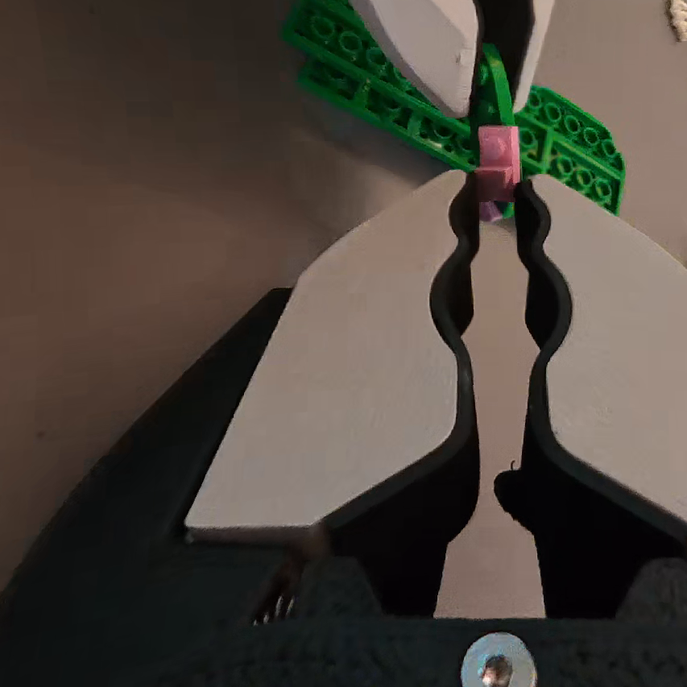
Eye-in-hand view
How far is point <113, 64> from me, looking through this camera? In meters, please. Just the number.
0.159
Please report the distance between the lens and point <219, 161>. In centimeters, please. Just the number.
16.4
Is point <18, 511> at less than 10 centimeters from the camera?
no
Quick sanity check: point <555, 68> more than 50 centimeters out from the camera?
no
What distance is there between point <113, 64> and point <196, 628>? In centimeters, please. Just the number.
13.5
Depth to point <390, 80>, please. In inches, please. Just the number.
6.7
